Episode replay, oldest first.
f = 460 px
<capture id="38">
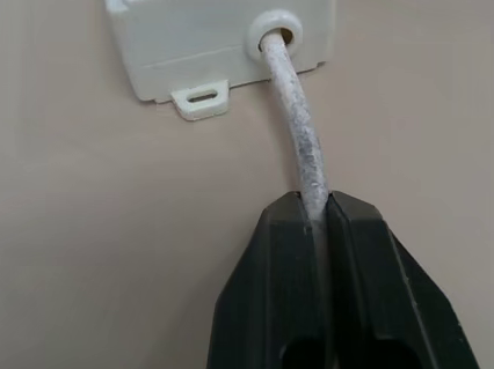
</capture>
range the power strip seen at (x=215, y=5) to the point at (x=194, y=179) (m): 0.043
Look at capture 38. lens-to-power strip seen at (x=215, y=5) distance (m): 0.110
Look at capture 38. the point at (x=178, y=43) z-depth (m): 0.115
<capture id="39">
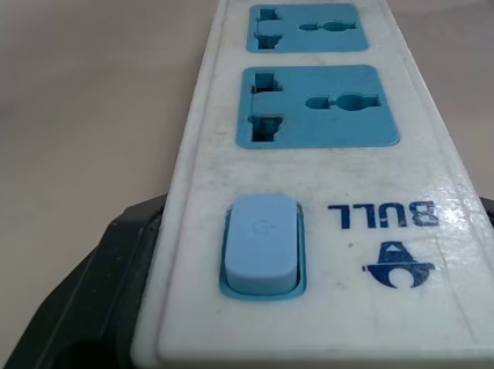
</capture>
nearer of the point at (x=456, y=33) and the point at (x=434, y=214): point at (x=434, y=214)
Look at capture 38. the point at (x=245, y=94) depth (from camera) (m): 0.129
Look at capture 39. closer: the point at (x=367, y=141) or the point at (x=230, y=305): point at (x=230, y=305)
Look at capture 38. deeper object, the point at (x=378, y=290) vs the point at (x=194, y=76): point at (x=194, y=76)
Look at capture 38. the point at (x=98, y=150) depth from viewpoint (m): 0.121
